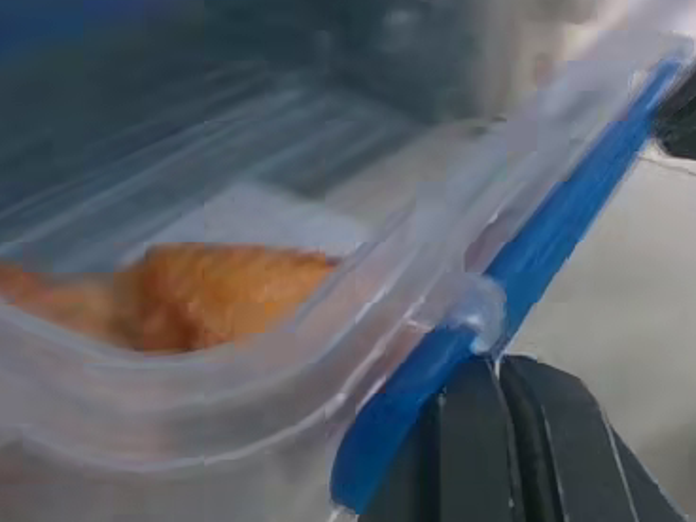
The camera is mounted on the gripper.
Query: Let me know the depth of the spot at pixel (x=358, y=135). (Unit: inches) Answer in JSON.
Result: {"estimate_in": 10.7}
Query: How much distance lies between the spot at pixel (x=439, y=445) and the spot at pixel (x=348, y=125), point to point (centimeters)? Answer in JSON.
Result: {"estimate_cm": 22.0}
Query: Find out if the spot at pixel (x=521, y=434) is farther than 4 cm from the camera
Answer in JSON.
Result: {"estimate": true}
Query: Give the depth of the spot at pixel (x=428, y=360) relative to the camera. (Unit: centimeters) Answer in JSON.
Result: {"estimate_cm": 8.8}
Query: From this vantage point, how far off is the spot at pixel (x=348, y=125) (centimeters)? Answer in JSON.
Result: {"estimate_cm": 27.8}
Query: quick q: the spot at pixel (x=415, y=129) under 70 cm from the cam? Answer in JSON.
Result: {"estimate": true}
